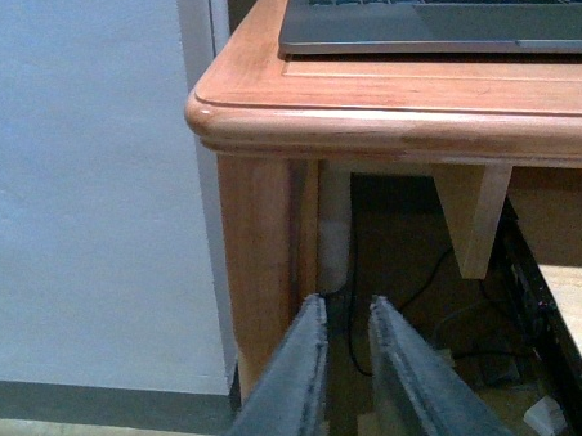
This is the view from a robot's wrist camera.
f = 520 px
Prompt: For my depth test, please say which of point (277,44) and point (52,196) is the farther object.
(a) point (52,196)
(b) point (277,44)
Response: (a)

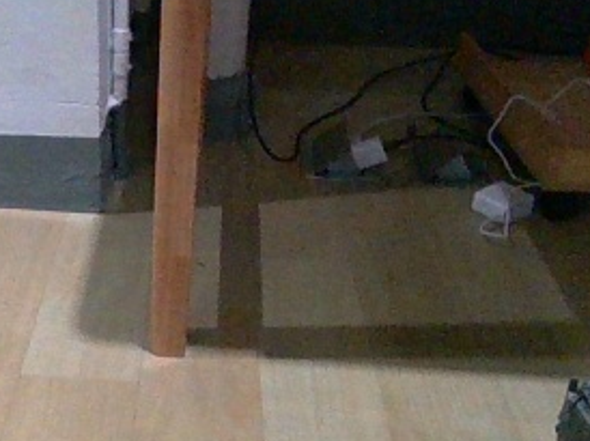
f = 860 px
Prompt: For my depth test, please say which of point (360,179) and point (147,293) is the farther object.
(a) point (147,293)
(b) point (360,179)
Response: (b)

